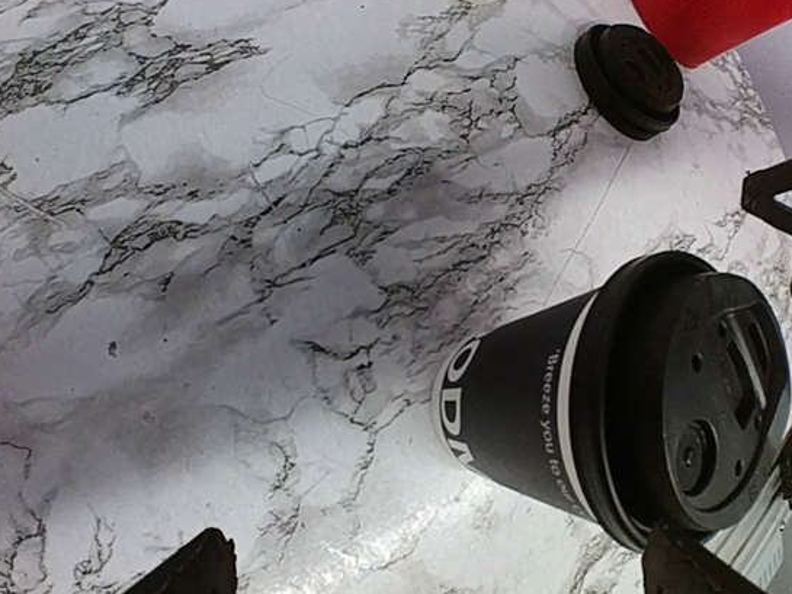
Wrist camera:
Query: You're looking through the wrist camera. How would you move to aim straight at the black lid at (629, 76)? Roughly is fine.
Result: You'd go 125 mm to the right and 106 mm up.
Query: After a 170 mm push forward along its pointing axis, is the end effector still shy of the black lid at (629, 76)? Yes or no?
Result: Yes.
